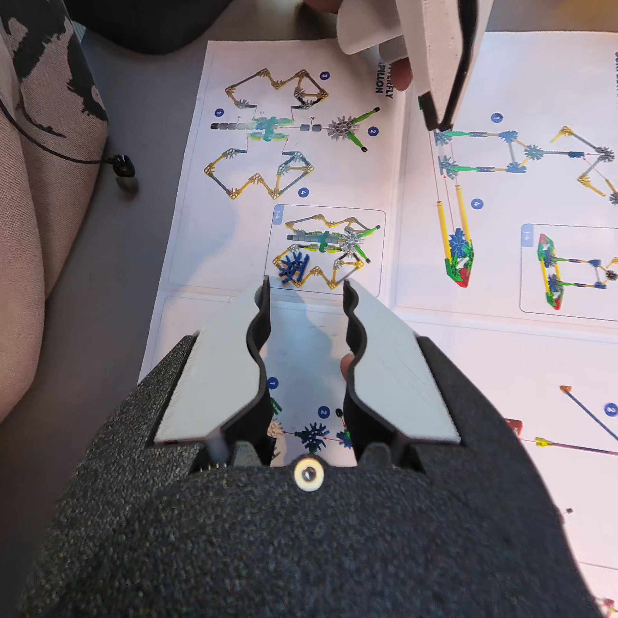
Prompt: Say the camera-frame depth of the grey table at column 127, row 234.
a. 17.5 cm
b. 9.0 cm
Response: a

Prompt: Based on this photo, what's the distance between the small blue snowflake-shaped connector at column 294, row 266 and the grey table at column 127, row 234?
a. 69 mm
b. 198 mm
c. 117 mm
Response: c

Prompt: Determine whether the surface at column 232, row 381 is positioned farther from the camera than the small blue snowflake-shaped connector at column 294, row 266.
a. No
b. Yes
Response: a

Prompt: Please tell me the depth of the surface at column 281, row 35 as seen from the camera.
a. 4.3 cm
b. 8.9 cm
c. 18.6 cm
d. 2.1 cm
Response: c

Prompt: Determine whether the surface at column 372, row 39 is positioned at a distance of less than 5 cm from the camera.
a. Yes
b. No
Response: b

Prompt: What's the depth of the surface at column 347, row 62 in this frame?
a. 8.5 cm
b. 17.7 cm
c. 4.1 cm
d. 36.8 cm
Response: b

